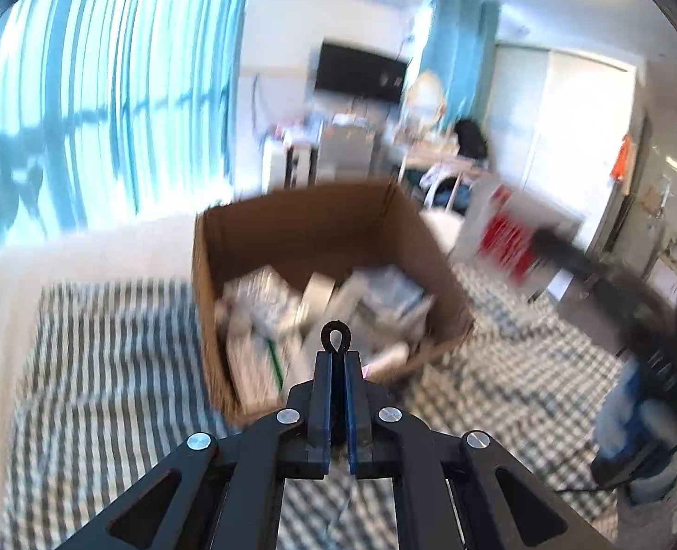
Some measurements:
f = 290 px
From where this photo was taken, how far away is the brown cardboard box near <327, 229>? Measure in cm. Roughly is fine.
40

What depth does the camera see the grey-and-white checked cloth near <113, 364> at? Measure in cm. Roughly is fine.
26

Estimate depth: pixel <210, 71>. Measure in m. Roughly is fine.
1.48

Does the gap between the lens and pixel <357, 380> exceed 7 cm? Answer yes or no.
yes

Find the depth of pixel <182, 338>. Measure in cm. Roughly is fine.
32

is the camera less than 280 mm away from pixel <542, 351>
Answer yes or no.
no

